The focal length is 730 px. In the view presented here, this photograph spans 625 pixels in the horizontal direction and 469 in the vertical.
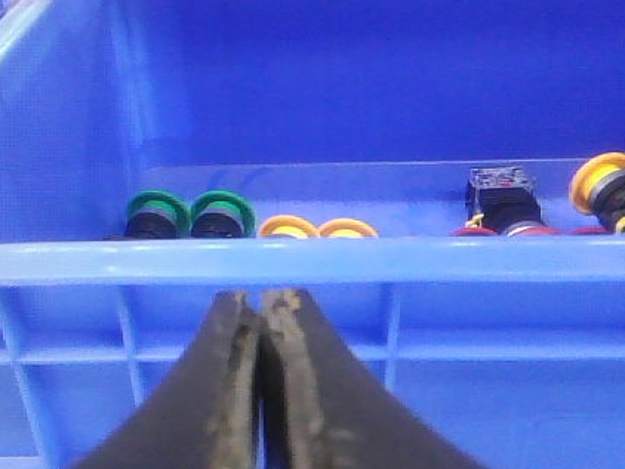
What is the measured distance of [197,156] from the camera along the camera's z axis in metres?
0.489

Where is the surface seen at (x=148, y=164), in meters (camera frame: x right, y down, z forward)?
(-0.110, -0.047, 0.484)

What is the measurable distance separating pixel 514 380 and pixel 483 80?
309mm

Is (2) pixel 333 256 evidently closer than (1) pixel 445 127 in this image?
Yes

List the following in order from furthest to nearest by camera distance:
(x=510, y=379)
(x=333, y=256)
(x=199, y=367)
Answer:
(x=510, y=379), (x=333, y=256), (x=199, y=367)

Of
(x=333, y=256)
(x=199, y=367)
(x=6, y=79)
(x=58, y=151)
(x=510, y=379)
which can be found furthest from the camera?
(x=58, y=151)

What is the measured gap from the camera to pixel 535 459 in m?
0.219

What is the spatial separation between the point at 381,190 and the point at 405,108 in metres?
0.056

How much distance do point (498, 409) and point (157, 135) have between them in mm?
332

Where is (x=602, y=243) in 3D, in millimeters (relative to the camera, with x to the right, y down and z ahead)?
(65, 2, 172)

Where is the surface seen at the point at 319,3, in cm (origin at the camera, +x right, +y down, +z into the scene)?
(0.4, -13.8, 43.1)

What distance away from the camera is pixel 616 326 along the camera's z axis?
18.5 cm

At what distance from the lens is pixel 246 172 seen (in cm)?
48.8

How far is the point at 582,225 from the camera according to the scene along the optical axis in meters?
0.438

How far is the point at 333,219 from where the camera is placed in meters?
0.445

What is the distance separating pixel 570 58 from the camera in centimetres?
46.4

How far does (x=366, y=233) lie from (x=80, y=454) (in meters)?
0.218

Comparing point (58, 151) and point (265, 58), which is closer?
point (58, 151)

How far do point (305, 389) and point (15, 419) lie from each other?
146 mm

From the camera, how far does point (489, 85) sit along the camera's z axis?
471 millimetres

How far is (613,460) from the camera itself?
0.725 ft

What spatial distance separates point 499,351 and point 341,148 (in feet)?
1.046

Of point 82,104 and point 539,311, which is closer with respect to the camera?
point 539,311
